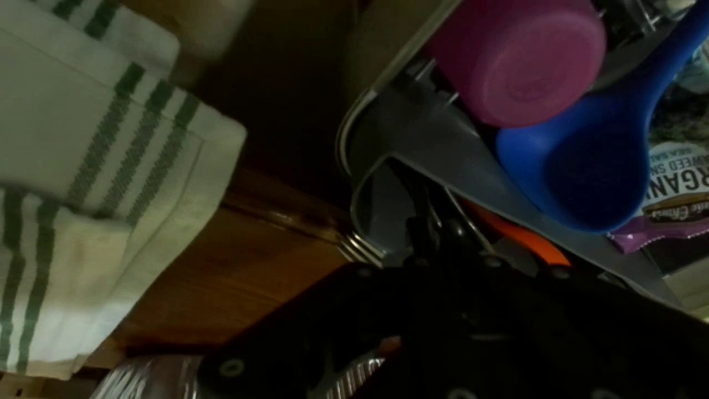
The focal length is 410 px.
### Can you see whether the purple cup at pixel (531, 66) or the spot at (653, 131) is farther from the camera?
the spot at (653, 131)

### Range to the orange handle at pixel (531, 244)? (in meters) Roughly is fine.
0.21 m

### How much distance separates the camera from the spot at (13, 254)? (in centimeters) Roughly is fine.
18 cm

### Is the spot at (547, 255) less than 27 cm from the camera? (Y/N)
Y

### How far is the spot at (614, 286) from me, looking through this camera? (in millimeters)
114 mm

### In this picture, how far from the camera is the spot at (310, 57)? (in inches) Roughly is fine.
12 in

